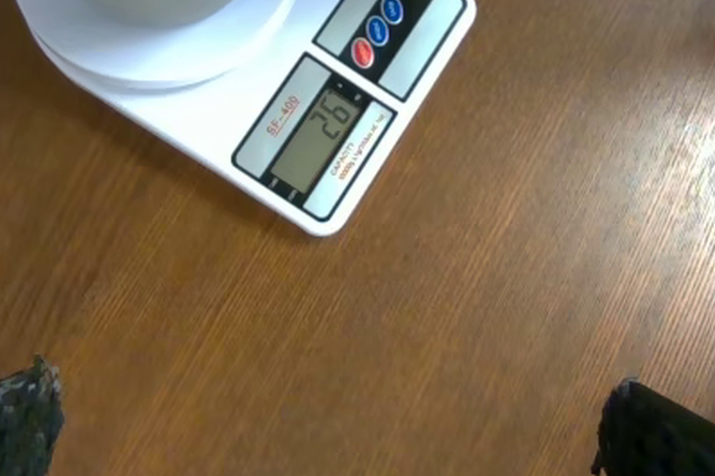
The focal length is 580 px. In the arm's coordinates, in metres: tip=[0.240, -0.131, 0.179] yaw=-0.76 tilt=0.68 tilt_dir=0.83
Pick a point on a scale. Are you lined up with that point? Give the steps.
Scale: pixel (280, 86)
Spot straight below the gripper: (342, 359)
Error right in the image ≈ -0.031 m
Error up in the image ≈ 0.130 m
Image right, in the arm's axes = (cos(yaw), sin(yaw)) = (cos(-0.76), sin(-0.76)) = (0.725, -0.689)
Image up, in the arm's axes = (-sin(yaw), cos(yaw)) = (0.689, 0.725)
Move = error right × image right + error up × image up = -0.031 × (0.725, -0.689) + 0.130 × (0.689, 0.725) = (0.067, 0.116) m
Target = tip + move = (0.240, -0.131) + (0.067, 0.116) = (0.307, -0.015) m
Length of the move = √(0.067² + 0.116²) = 0.134 m
Lined up (within 0.02 m)? 0.134 ≥ 0.02, so no
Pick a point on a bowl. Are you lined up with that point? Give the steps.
Bowl: pixel (146, 6)
Spot straight below the gripper: (342, 359)
Error right in the image ≈ -0.084 m
Error up in the image ≈ 0.145 m
Image right, in the arm's axes = (cos(yaw), sin(yaw)) = (cos(-0.76), sin(-0.76)) = (0.725, -0.689)
Image up, in the arm's axes = (-sin(yaw), cos(yaw)) = (0.689, 0.725)
Move = error right × image right + error up × image up = -0.084 × (0.725, -0.689) + 0.145 × (0.689, 0.725) = (0.039, 0.163) m
Target = tip + move = (0.240, -0.131) + (0.039, 0.163) = (0.279, 0.032) m
Length of the move = √(0.039² + 0.163²) = 0.168 m
Lined up (within 0.02 m)? 0.168 ≥ 0.02, so no
